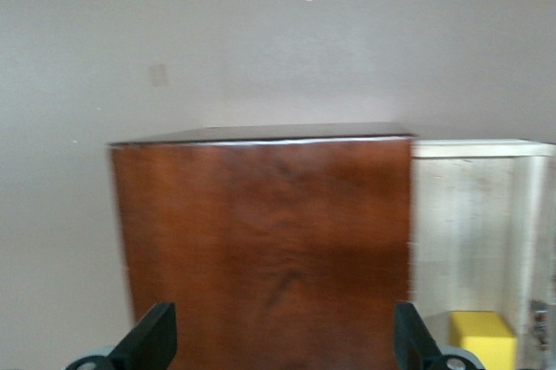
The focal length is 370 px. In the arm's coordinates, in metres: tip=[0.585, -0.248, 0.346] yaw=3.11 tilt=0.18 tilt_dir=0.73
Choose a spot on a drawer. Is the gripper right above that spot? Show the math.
Drawer: at (478, 220)
Going straight down, the gripper lands at: (319, 214)
Error right in the image ≈ 0.157 m
Error up in the image ≈ -0.034 m
Image right, in the arm's axes = (cos(yaw), sin(yaw)) = (cos(3.11), sin(3.11)) = (-1.000, 0.032)
Image up, in the arm's axes = (-sin(yaw), cos(yaw)) = (-0.032, -1.000)
Move = error right × image right + error up × image up = 0.157 × (-1.000, 0.032) + (-0.034) × (-0.032, -1.000) = (-0.156, 0.039) m
Goal = tip + move = (0.585, -0.248) + (-0.156, 0.039) = (0.429, -0.209) m
Distance to move = √((-0.156)² + 0.039²) = 0.161 m
Lined up (within 0.02 m)? 0.161 ≥ 0.02, so no
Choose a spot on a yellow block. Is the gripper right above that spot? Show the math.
Yellow block: at (483, 338)
Going straight down, the gripper lands at: (319, 214)
Error right in the image ≈ 0.152 m
Error up in the image ≈ -0.134 m
Image right, in the arm's axes = (cos(yaw), sin(yaw)) = (cos(3.11), sin(3.11)) = (-1.000, 0.032)
Image up, in the arm's axes = (-sin(yaw), cos(yaw)) = (-0.032, -1.000)
Move = error right × image right + error up × image up = 0.152 × (-1.000, 0.032) + (-0.134) × (-0.032, -1.000) = (-0.148, 0.139) m
Goal = tip + move = (0.585, -0.248) + (-0.148, 0.139) = (0.437, -0.109) m
Distance to move = √((-0.148)² + 0.139²) = 0.203 m
Lined up (within 0.02 m)? 0.203 ≥ 0.02, so no
